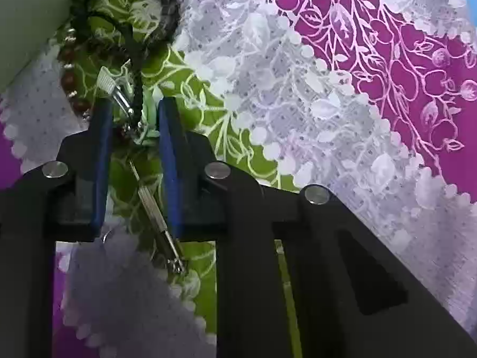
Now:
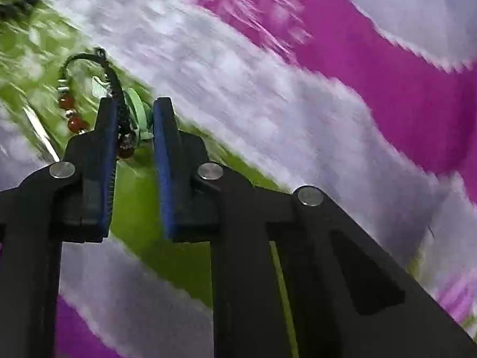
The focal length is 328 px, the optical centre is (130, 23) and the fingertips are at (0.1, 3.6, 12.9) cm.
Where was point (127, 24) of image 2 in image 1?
[277, 99]
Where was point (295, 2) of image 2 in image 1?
[449, 102]
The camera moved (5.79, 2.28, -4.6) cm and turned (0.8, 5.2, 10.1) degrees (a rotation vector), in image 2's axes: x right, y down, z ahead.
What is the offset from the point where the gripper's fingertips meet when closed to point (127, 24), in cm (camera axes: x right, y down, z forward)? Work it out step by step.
Match in image 1: (277, 99)
Lens distortion: too large to triangulate
Depth ≈ 17.7 cm
Right of the camera = (x − centre x) × depth / focal length = (127 − 130) × 17.7 / 328 = -0.2 cm
Down from the camera = (y − centre y) × depth / focal length = (24 − 23) × 17.7 / 328 = 0.1 cm
From the fingertips = (right, down, depth) − fingertips = (-0.2, 0.1, 17.7) − (0.1, 3.6, 12.9) = (-0.3, -3.5, 4.8) cm
Between the fingers? no
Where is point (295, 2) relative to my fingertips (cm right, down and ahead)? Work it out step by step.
Match in image 1: (449, 102)
Lens distortion: too large to triangulate
Depth ≈ 15.0 cm
Right of the camera ≈ 8.3 cm
Down from the camera ≈ -1.0 cm
From the fingertips = (right, down, depth) − fingertips = (8.3, -1.0, 15.0) − (0.1, 3.6, 12.9) = (8.2, -4.6, 2.1) cm
Between the fingers? no
